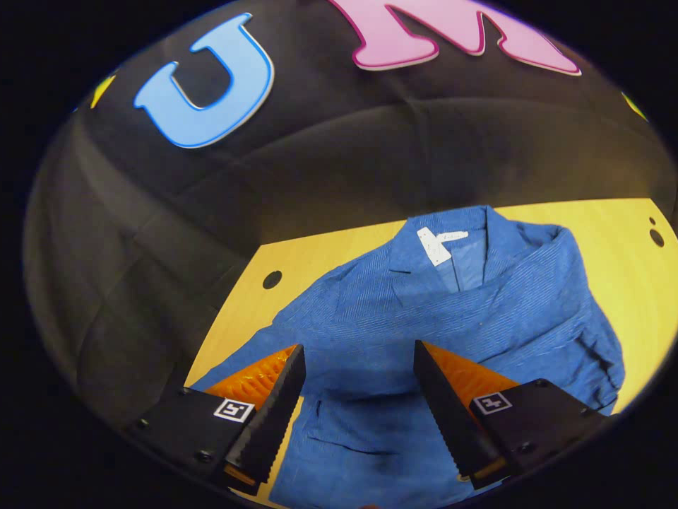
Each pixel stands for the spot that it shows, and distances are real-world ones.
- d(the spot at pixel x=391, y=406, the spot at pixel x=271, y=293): 326 mm
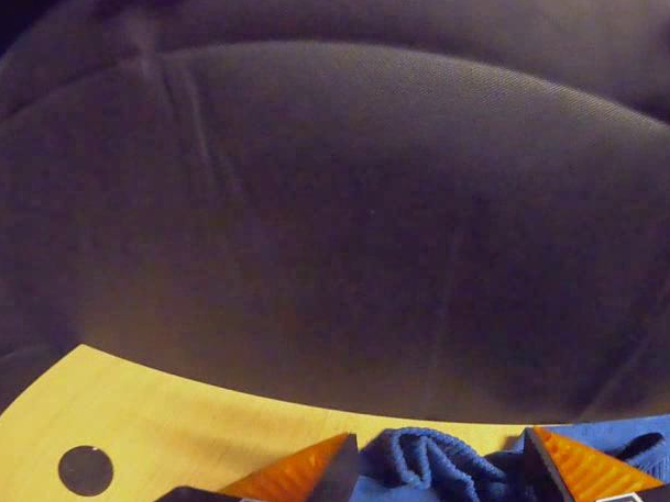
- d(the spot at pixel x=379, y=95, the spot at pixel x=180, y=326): 228 mm
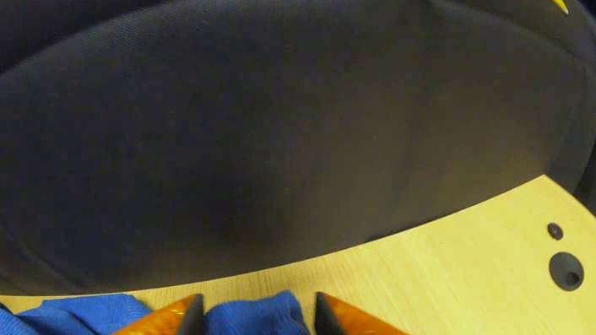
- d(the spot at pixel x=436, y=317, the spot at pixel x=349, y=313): 104 mm
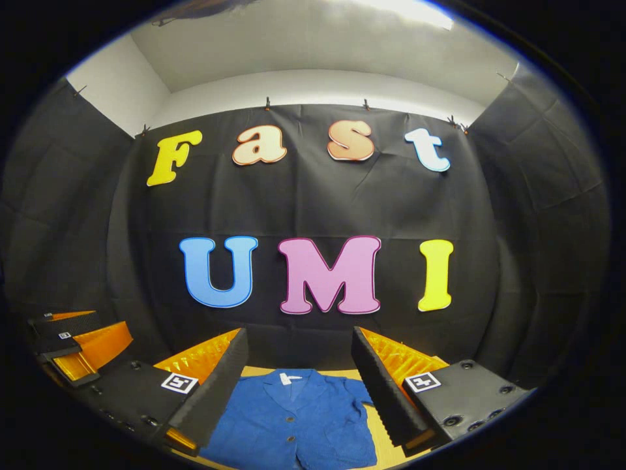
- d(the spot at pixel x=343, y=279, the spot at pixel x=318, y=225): 229 mm
